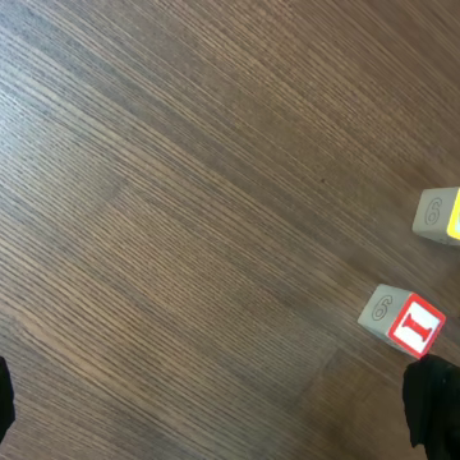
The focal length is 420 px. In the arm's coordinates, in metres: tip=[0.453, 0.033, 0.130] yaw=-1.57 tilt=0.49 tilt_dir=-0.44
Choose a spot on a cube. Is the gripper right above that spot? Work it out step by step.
Cube: at (403, 320)
Where the gripper would land: (158, 287)
Gap right in the image: about 0.135 m
Gap up in the image: about -0.017 m
Image right, in the arm's axes = (cos(yaw), sin(yaw)) = (cos(-1.57), sin(-1.57)) = (0.001, -1.000)
Image up, in the arm's axes = (-sin(yaw), cos(yaw)) = (1.000, 0.001)
Move = gap right * image right + gap up * image up = 0.135 * (0.001, -1.000) + (-0.017) * (1.000, 0.001) = (-0.017, -0.135) m
Target = tip + move = (0.453, 0.033) + (-0.017, -0.135) = (0.436, -0.102) m
Length of the move = sqrt((-0.017)^2 + (-0.135)^2) = 0.136 m
Lined up (within 0.02 m)? 0.136 >= 0.02, so no
